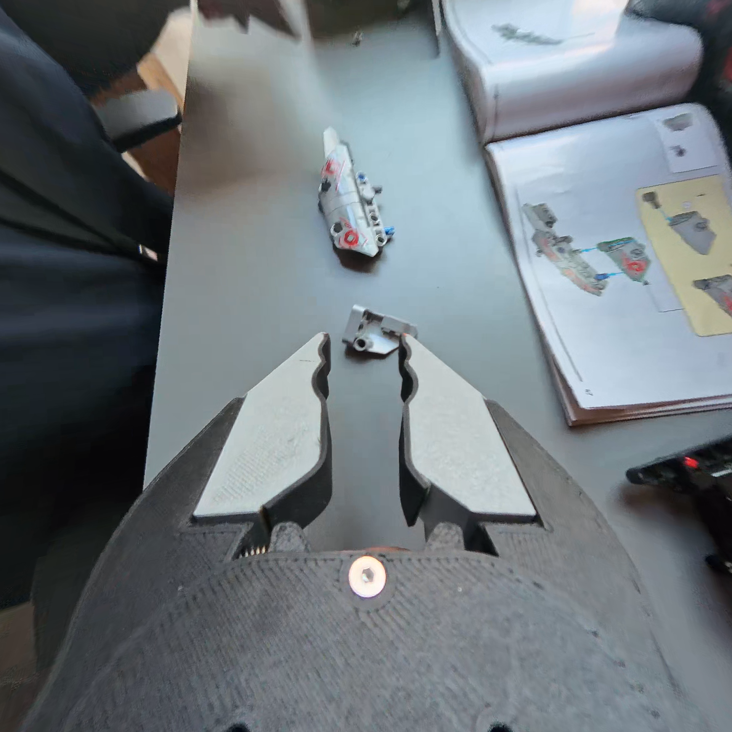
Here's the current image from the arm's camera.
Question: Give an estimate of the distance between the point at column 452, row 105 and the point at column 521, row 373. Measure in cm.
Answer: roughly 21.5 centimeters

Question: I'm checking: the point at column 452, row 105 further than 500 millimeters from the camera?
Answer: no

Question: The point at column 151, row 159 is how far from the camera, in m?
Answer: roughly 0.921 meters

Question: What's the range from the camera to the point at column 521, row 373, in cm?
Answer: roughly 16.7 centimeters

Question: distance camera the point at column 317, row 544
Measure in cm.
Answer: roughly 15.4 centimeters

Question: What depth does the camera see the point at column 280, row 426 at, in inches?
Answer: roughly 3.3 inches

